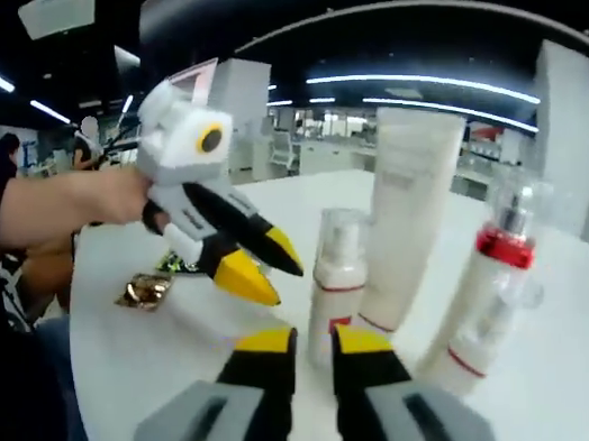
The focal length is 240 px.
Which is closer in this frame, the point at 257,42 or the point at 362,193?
the point at 362,193

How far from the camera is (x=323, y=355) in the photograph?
0.517 ft

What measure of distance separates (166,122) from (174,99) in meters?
0.022

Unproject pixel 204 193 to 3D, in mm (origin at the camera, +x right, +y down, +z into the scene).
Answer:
(-86, -26, 213)

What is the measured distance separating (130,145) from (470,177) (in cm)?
262.0

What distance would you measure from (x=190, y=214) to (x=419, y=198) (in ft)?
0.544

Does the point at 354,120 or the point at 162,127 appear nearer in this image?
the point at 162,127

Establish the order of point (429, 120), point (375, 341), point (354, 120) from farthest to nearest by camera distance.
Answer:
point (354, 120), point (429, 120), point (375, 341)

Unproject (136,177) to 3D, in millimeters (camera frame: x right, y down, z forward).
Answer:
(-145, -40, 180)

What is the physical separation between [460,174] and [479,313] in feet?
8.378

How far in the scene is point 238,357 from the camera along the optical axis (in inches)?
3.25

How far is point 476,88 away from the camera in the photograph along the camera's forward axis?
293.6cm

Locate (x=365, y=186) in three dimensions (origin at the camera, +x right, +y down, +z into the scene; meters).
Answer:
(0.252, -0.121, 0.811)

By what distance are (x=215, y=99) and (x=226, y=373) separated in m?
5.173

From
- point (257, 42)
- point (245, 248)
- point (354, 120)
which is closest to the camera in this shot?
point (245, 248)

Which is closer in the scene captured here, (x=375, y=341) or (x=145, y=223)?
(x=375, y=341)

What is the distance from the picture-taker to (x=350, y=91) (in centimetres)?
470.5

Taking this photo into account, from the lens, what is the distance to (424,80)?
11.675ft

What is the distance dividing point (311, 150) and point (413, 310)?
117.69 inches

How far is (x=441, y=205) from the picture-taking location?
0.120 metres

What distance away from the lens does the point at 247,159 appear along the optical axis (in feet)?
14.662

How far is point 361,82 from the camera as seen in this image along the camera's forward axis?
4452 mm

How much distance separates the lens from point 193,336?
0.628 feet
